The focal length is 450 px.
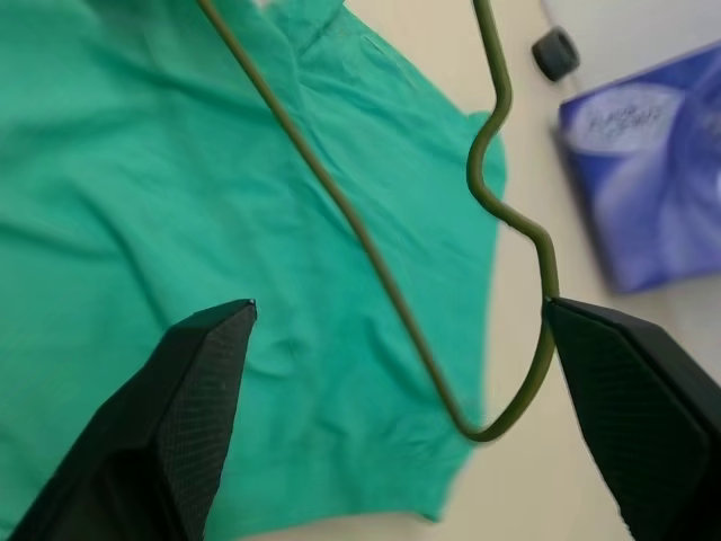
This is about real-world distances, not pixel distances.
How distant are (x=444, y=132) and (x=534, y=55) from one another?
337mm

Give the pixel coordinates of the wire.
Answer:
(496, 426)

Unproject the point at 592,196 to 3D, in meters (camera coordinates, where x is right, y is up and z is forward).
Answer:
(0.264, 0.083, 0.496)

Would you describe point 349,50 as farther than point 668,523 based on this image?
Yes

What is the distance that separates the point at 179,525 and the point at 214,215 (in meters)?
0.17

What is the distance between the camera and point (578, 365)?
89mm

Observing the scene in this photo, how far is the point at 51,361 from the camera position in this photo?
15.6 centimetres

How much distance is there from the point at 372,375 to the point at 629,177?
1.337 ft

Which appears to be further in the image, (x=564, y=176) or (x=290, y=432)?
(x=564, y=176)

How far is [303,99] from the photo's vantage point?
27.2 cm

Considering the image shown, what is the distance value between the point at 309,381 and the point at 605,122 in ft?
1.54

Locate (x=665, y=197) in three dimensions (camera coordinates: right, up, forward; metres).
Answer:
(0.327, 0.078, 0.467)

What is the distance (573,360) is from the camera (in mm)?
90

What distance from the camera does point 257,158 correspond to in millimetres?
238

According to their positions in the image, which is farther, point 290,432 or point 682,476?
point 290,432

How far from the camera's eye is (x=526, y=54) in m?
0.58

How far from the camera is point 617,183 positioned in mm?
486

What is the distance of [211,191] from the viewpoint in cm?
21.9
